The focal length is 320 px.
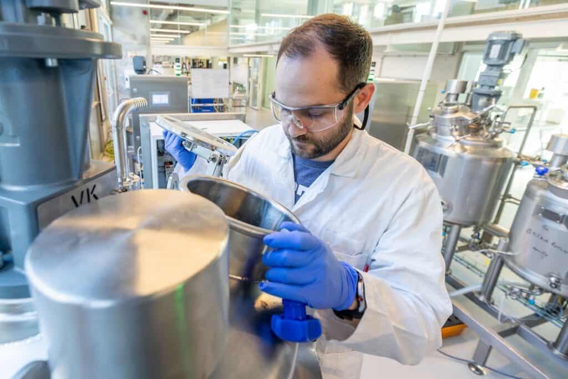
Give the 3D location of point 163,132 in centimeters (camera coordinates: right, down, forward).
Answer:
(-57, -27, 153)

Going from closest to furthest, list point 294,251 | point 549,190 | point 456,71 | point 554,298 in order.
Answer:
point 294,251 < point 549,190 < point 554,298 < point 456,71

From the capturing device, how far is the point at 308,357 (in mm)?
456

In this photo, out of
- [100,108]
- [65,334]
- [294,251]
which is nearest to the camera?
[65,334]

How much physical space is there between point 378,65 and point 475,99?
2169 millimetres

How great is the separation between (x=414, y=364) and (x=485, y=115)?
190 centimetres

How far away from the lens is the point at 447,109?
6.80 feet

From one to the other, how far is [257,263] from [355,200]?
19.5 inches

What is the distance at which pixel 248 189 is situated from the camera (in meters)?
0.52

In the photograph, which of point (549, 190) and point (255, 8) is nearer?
point (549, 190)

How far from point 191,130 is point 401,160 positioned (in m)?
0.74

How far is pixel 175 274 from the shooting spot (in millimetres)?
224

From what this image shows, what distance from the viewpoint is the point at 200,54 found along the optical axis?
269 inches

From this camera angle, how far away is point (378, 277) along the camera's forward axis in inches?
28.4

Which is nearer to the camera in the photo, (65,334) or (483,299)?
(65,334)

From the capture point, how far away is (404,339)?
2.19 feet

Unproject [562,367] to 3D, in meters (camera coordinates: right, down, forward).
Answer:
(1.52, 0.97, 1.77)

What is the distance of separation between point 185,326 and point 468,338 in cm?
244

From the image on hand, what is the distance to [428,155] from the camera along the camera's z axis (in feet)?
7.19

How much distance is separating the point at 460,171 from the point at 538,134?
1.35m

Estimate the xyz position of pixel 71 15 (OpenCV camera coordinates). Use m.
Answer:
(-0.29, -0.24, 0.44)

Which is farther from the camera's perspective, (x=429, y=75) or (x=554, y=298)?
(x=429, y=75)

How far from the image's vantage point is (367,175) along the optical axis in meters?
0.90
